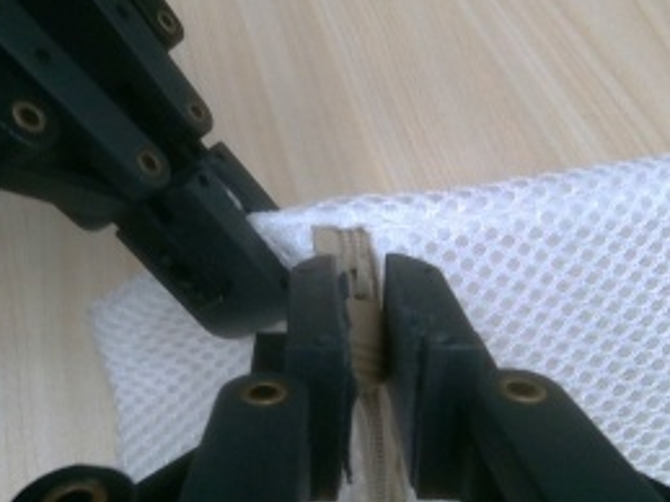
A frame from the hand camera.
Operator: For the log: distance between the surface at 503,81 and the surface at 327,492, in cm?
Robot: ~17.9 cm
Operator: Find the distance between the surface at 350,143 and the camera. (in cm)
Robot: ~20.6 cm
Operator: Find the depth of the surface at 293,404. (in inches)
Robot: ~2.6 in
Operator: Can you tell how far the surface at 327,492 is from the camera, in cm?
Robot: ~7.4 cm
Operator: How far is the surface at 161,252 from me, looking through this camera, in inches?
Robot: ~4.5 in
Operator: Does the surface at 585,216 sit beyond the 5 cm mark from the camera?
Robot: yes
